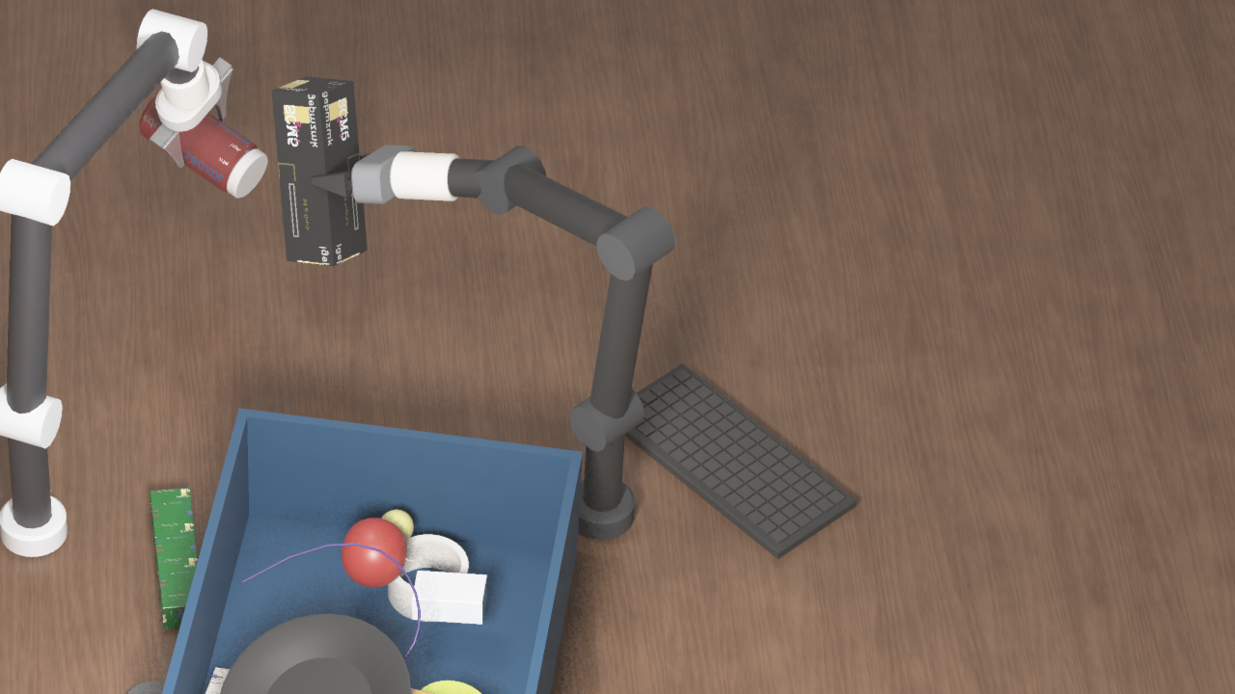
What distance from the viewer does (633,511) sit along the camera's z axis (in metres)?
5.383

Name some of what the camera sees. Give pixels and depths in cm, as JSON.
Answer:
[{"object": "block", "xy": [450, 597], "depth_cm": 518.6}, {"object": "box", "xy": [174, 550], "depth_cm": 528.8}]

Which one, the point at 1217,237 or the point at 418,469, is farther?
the point at 1217,237

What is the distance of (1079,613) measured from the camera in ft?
17.490

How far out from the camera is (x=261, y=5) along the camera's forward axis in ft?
19.772

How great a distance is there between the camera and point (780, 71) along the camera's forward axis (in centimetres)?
597.8

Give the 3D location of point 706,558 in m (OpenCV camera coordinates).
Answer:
(0.105, 0.249, 5.367)

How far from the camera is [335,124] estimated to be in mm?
5416

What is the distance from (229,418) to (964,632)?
0.922 metres

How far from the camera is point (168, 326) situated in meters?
5.599

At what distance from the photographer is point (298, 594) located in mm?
5296

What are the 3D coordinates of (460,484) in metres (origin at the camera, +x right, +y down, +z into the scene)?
(-0.181, 0.159, 5.294)

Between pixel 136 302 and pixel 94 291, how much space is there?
0.056m

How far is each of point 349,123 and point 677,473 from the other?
1.874ft

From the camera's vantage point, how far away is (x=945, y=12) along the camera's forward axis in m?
6.076

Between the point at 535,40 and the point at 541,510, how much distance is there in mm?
913

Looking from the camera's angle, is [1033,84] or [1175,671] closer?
[1175,671]

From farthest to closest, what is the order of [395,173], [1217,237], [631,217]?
1. [1217,237]
2. [395,173]
3. [631,217]
